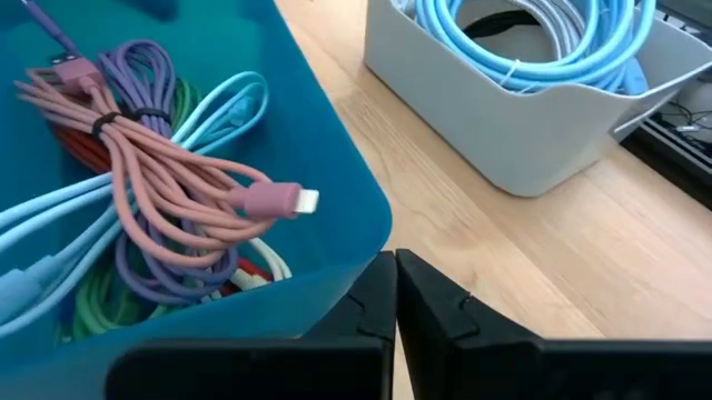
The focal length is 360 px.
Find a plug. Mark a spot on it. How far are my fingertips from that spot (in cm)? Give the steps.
Where the fingertips would meet: at (393, 262), depth ≈ 10.9 cm
Plug: at (270, 200), depth ≈ 11.3 cm
Forward = object depth - fingertip depth = 11.3 - 10.9 = 0.4 cm
Right of the fingertips ≈ -3.8 cm
Down from the fingertips ≈ -1.9 cm
Straight-line distance = sqrt(forward^2 + right^2 + down^2) = sqrt(0.4^2 + (-3.8)^2 + (-1.9)^2) = 4.3 cm
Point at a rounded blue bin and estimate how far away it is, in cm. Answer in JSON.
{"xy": [224, 37], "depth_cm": 20.5}
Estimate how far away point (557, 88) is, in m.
0.166
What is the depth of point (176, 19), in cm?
20.1
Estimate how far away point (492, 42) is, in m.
0.292
